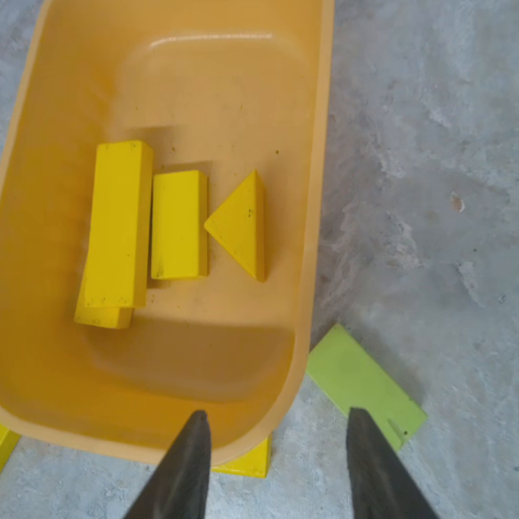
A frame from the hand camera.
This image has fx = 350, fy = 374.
If the image gets a direction arrow showing which way the gripper must move to reach the yellow bar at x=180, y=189, does it point left or right?
left
If I draw an arrow from the yellow bar to the gripper, does it point right or left?
right
